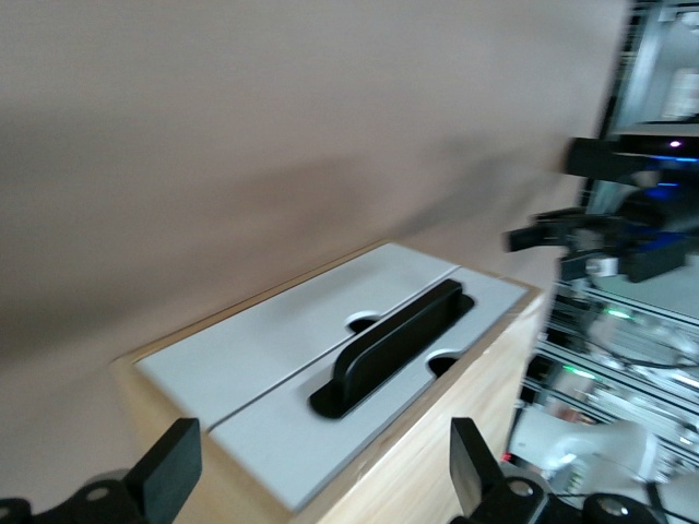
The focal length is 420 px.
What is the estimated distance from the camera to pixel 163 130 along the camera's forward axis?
0.301m

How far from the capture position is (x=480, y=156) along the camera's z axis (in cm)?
71.2

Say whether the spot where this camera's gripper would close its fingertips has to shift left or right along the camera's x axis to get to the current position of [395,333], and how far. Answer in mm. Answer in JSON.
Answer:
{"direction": "right", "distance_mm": 42}

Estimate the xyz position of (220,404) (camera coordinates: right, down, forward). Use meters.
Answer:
(-0.092, 0.095, 0.292)

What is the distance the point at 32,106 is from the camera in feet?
0.792

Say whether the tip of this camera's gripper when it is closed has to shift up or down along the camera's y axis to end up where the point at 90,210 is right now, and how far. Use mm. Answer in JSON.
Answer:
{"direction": "up", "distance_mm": 100}

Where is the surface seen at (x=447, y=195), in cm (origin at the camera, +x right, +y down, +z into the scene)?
(14.8, -11.2, 66.6)

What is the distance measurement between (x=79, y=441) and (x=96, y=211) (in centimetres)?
18.2

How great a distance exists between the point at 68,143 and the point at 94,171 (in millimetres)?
22

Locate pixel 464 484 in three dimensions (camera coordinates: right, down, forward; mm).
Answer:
(34, 66, 128)

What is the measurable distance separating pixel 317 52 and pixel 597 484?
0.880 m

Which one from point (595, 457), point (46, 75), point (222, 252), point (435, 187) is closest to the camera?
point (46, 75)

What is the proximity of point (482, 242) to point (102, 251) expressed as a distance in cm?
69.9

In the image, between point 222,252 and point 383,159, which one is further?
point 383,159

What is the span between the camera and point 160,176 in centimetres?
31.1

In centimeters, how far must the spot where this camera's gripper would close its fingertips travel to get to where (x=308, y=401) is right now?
13.5

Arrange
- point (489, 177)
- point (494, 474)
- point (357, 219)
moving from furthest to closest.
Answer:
point (489, 177)
point (357, 219)
point (494, 474)

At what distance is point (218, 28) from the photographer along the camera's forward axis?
1.013ft

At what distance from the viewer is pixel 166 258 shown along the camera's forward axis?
335mm

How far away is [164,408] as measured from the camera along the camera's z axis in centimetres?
29.1

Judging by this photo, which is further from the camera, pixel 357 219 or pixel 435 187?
pixel 435 187

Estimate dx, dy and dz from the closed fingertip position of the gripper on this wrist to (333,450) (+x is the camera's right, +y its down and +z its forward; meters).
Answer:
(-0.001, 0.050, 0.093)

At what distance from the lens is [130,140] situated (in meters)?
0.287

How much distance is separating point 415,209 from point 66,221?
17.10 inches

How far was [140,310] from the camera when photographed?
33.1cm

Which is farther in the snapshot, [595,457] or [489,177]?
[595,457]

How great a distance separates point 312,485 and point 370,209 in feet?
1.145
